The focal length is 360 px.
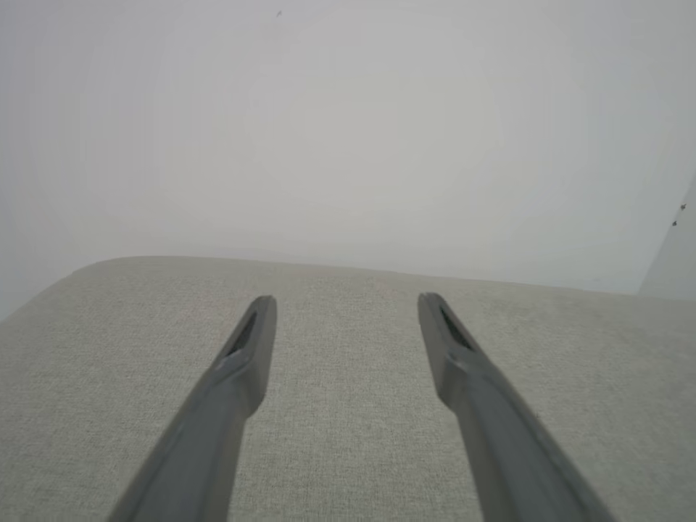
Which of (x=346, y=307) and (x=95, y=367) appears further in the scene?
(x=346, y=307)

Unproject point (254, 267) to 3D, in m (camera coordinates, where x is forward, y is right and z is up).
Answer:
(0.497, -0.129, -0.009)

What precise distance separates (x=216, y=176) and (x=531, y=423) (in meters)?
0.636

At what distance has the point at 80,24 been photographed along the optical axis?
49.9cm

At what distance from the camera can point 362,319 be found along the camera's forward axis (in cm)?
38.8

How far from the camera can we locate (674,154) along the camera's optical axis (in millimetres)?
633

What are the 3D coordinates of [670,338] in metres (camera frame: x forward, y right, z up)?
(0.415, 0.387, -0.093)

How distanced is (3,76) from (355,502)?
2.481 ft

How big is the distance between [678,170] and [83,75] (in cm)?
104.8

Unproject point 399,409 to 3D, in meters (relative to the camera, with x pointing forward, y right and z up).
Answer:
(0.281, 0.040, -0.115)

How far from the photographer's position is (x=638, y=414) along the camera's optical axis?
29.6 cm

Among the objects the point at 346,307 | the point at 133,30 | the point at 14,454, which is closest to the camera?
the point at 14,454

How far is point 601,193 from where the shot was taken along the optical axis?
2.172ft

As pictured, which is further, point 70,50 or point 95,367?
point 70,50

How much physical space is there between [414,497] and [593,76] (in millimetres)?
674

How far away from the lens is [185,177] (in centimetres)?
61.5

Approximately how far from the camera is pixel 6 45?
50.3 cm

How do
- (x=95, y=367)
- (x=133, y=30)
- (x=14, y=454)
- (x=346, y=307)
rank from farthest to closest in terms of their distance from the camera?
(x=133, y=30)
(x=346, y=307)
(x=95, y=367)
(x=14, y=454)

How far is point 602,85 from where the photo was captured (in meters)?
0.572

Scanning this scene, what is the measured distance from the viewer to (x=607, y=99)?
583 mm

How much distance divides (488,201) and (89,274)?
646 mm

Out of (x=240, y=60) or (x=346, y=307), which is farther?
(x=240, y=60)

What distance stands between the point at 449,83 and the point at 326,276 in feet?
1.215
